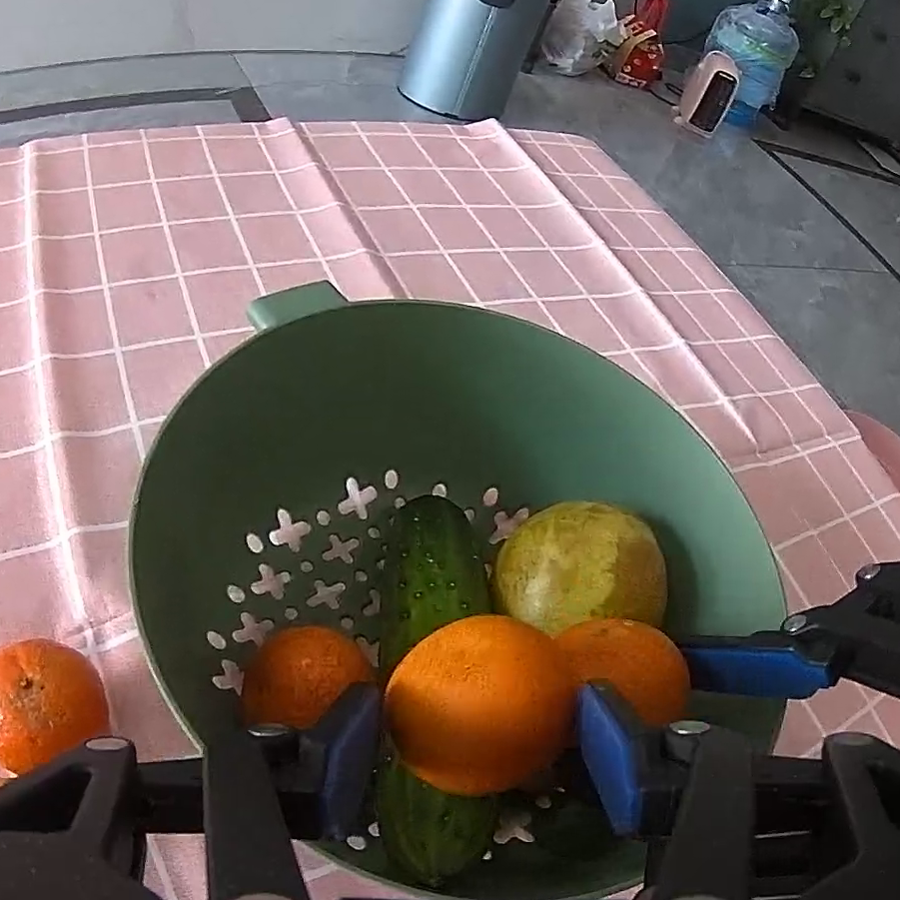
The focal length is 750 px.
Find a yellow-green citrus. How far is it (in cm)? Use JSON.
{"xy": [581, 566], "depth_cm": 23.3}
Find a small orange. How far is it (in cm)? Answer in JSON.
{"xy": [302, 676], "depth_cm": 20.2}
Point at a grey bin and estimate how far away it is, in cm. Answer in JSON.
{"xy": [476, 22], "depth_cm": 122.0}
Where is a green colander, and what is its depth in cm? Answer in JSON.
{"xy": [461, 372], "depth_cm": 26.8}
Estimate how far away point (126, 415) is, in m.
0.278
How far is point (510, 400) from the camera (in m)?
0.277
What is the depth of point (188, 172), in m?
0.382
